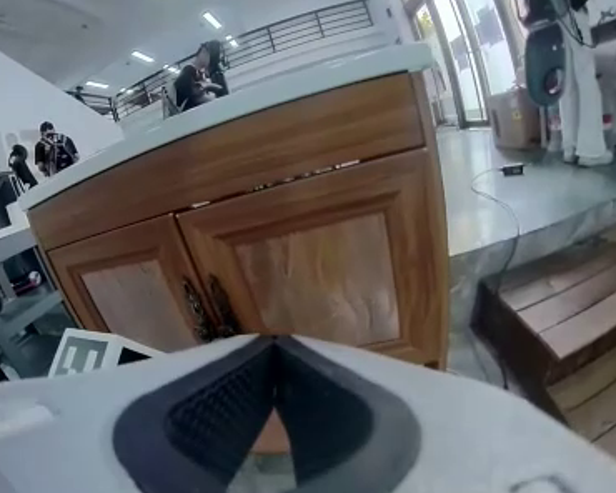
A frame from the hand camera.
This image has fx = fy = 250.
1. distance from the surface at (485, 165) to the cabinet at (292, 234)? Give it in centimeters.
Estimated: 186.5 cm.
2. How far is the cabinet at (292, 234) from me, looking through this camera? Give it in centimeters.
Close to 27.0 cm.
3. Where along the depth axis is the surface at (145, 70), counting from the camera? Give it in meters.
About 4.419 m from the camera.
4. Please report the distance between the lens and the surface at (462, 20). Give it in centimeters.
259.6 cm or so.
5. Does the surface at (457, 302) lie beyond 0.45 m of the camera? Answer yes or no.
yes
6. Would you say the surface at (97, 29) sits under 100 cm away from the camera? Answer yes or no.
no
